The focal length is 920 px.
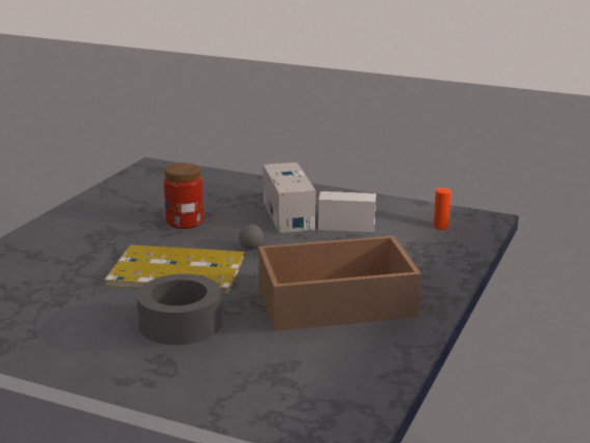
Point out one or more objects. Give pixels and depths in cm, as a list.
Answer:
- box [288, 198]: 152.5 cm
- block [346, 211]: 154.3 cm
- cylinder [441, 208]: 154.6 cm

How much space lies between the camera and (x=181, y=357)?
118.3cm

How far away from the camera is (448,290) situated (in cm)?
135.7

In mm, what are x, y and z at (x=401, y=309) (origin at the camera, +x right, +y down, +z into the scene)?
(147, 122, 1271)

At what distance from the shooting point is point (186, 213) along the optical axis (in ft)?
5.07

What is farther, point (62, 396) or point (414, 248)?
point (414, 248)

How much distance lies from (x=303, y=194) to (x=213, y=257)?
0.642ft

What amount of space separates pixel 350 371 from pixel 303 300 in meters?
0.13

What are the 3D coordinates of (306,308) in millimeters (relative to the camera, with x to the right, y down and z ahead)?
(15, 117, 1242)

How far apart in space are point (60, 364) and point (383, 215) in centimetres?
66.6

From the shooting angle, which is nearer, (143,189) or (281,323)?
(281,323)

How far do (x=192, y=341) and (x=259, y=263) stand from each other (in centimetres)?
17.5

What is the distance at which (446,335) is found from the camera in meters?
1.24

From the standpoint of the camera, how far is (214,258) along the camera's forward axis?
1.43 metres

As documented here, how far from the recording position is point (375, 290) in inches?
49.27

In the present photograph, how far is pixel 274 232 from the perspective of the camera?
5.087 ft

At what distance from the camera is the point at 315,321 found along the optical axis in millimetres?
1252

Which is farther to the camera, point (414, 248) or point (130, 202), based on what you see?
point (130, 202)
